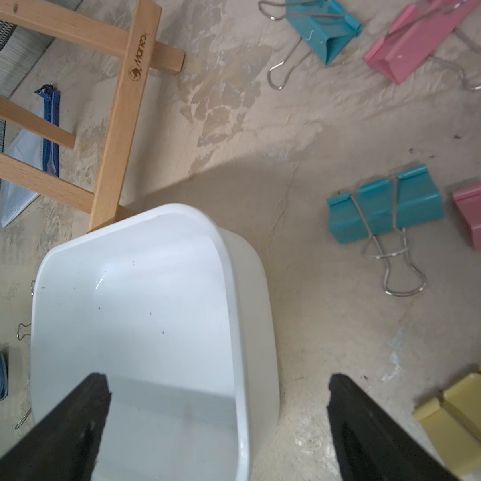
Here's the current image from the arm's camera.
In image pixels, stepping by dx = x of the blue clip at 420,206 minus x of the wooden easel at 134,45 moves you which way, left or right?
right

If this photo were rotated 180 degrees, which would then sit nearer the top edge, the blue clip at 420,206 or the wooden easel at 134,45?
the blue clip

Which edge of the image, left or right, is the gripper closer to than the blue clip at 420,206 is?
left

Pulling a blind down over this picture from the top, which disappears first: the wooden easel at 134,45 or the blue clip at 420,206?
the wooden easel

